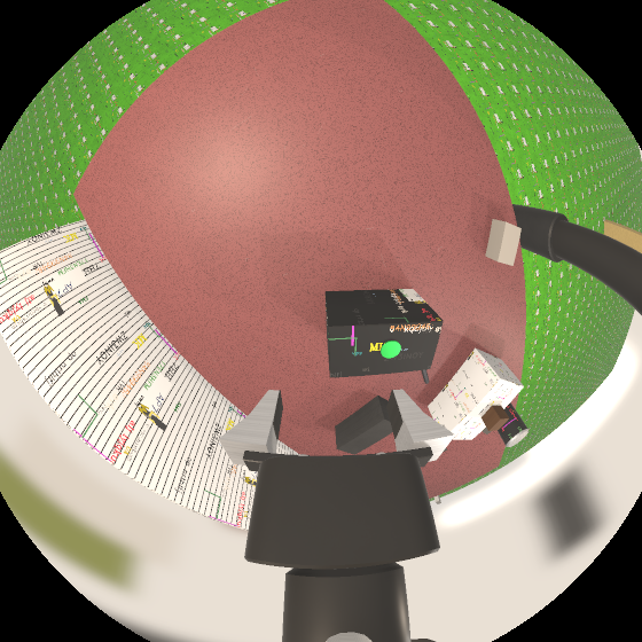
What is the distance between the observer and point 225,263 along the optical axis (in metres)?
0.261

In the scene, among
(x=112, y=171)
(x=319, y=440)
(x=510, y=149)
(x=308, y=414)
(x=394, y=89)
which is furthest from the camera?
(x=510, y=149)

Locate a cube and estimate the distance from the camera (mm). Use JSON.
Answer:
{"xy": [494, 417], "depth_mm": 278}

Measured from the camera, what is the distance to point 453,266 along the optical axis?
0.266 meters

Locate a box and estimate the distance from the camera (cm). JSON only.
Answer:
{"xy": [378, 326], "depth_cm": 20.6}

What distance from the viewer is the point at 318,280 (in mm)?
276

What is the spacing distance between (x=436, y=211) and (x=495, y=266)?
13.6 centimetres

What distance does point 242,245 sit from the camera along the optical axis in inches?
9.89

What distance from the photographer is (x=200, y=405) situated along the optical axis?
41.9 centimetres

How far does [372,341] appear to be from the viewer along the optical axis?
214 mm

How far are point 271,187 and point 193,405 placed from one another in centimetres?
43.2

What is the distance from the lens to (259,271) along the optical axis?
26.8cm

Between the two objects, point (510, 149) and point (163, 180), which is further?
point (510, 149)

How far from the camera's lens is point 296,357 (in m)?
0.333

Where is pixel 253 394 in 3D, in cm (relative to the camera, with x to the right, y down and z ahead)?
(-11.9, 13.1, 37.4)

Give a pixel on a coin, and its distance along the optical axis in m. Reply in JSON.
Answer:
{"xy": [390, 349], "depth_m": 0.217}

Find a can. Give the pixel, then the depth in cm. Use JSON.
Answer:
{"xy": [513, 428], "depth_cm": 33.1}

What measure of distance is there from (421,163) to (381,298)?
175 mm

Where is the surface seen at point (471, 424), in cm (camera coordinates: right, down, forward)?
(27.4, 18.9, 31.7)

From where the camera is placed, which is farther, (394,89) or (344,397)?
(344,397)

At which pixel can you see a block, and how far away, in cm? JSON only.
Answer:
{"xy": [363, 427], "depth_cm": 35.7}

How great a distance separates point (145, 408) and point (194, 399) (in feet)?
0.413
